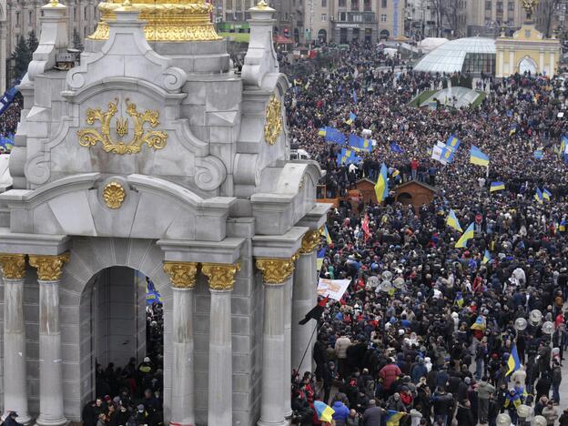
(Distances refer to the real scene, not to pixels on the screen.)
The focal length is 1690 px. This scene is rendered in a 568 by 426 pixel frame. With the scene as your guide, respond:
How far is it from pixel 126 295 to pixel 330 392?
4632 mm

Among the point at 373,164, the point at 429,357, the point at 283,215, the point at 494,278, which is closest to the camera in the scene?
the point at 283,215

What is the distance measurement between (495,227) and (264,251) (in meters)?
25.6

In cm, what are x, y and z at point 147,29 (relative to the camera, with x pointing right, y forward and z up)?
(-252, 3109, 338)

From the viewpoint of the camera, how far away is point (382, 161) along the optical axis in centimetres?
7059

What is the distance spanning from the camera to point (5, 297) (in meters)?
30.8

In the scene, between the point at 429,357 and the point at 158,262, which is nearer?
the point at 158,262

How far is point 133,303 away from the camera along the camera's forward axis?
3384 cm

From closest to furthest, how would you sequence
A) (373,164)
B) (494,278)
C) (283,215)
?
(283,215) → (494,278) → (373,164)

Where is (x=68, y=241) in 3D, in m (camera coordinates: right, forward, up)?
(-3.89, 30.50, -0.52)

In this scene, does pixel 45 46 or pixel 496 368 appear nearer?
pixel 45 46

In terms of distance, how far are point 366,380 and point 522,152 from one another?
44.0 meters

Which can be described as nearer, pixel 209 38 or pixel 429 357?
pixel 209 38

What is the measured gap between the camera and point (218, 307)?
29824 mm

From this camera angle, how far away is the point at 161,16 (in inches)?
1223

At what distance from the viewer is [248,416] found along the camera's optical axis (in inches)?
1210

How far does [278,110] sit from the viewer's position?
103ft

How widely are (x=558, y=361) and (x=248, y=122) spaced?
11.0 metres

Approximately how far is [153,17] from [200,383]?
6760 mm

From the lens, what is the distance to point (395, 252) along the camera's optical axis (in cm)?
4972

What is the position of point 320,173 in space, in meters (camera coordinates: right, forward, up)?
(0.72, 33.12, 0.78)

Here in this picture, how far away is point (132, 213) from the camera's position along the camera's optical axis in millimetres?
29993

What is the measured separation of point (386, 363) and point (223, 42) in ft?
26.0
